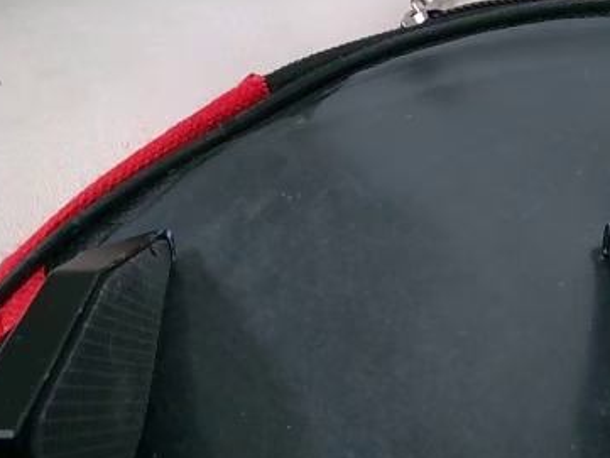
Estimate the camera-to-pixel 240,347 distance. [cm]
10 cm

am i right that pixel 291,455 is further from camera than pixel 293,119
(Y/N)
N

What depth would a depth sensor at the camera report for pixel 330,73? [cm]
12 cm

